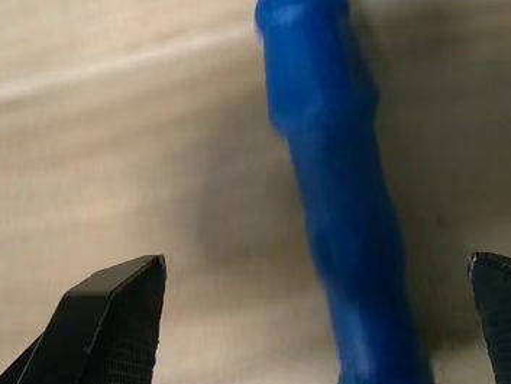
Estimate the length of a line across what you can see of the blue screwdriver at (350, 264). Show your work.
Actual size ≈ 1.7 cm
Edges: (318, 271), (404, 254)
Size in pixels = √((404 - 318)² + (271 - 254)²) = 88 px
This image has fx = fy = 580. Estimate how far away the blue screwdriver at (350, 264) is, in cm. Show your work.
Distance = focal length · actual size / size in pixels = 580 · 1.7 / 88 = 11.2 cm
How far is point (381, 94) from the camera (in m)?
0.126
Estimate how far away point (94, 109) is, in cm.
14.0
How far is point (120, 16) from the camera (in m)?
0.140
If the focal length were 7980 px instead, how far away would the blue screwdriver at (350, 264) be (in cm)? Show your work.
Distance = focal length · actual size / size in pixels = 7980 · 1.7 / 88 = 154.2 cm
